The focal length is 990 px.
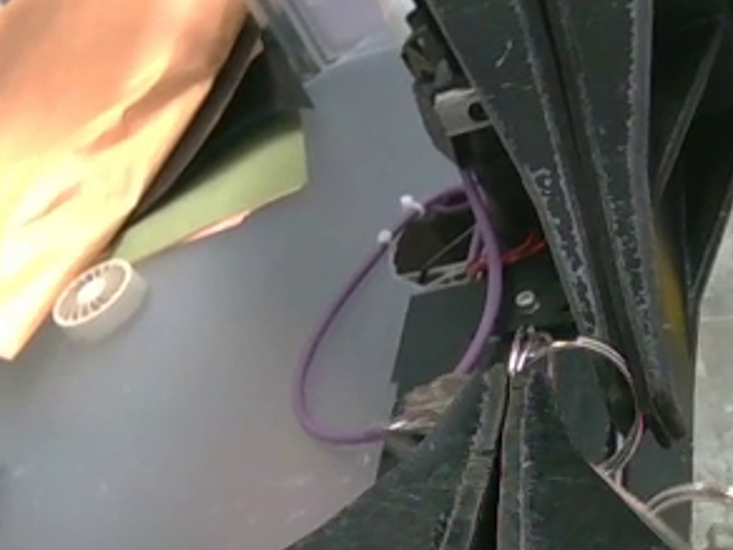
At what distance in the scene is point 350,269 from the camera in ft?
2.066

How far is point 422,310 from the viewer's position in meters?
0.566

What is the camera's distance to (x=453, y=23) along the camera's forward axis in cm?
15.8

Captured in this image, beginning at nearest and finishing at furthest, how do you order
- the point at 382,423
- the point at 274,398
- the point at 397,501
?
the point at 397,501
the point at 382,423
the point at 274,398

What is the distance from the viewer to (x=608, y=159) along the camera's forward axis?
149mm

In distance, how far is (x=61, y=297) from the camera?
28.93 inches

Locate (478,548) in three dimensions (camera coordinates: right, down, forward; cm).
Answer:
(0.9, 2.3, 8.4)

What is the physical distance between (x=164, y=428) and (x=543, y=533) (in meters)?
0.541

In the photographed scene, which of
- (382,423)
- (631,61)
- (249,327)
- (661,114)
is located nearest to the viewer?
(631,61)

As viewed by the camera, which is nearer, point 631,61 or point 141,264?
point 631,61

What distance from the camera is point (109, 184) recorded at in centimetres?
81.0

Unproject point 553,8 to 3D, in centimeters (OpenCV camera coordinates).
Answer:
(2.9, -4.2, 15.2)

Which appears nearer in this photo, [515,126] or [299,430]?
[515,126]

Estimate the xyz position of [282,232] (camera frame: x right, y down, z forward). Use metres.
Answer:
(-0.056, -0.029, 0.700)

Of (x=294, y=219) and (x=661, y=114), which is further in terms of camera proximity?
(x=294, y=219)

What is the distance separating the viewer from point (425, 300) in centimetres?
57.0

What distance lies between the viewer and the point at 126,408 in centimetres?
63.7

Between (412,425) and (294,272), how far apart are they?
0.193m

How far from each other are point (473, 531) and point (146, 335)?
617 millimetres

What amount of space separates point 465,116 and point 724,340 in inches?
11.25

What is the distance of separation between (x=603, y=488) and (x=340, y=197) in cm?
61.1

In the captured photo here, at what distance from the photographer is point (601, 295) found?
5.90 inches

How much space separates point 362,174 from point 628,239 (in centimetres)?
56.2
